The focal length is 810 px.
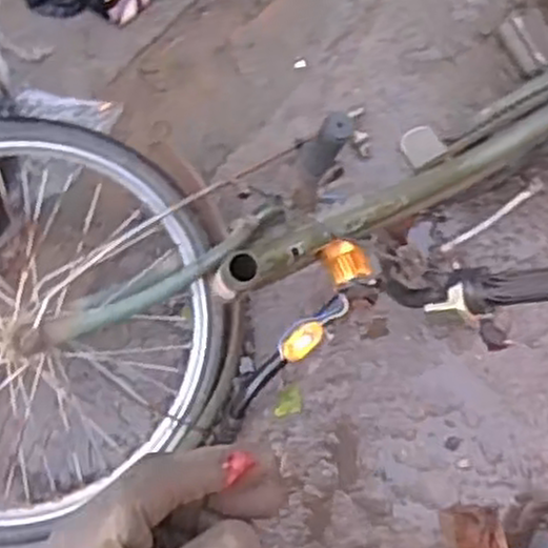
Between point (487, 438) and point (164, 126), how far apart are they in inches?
27.47

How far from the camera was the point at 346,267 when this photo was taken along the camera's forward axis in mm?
954

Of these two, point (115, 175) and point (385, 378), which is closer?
point (115, 175)

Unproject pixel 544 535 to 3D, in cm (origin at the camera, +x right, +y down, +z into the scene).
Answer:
(37.9, 36.6, 118.3)

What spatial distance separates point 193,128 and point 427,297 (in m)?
0.576

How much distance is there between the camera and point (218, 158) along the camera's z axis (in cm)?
129.4

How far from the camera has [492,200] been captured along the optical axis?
1279 millimetres

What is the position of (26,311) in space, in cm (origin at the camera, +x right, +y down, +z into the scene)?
(-32.4, 4.9, 104.8)

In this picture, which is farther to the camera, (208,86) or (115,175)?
(208,86)

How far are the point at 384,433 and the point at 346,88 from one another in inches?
21.47

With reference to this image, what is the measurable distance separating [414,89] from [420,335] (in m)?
0.390

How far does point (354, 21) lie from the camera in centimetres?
130.8

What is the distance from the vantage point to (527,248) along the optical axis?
1.282 meters

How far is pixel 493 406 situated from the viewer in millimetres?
1259

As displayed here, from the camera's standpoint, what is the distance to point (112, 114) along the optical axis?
128.7 cm

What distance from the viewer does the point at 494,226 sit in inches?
50.18

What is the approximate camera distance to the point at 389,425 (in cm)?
125.4

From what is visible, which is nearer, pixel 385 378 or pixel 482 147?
pixel 482 147

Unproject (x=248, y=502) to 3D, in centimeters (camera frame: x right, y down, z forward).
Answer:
(-1.3, 11.4, 41.6)

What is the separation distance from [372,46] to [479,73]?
177 mm

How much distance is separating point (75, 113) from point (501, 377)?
2.585 ft
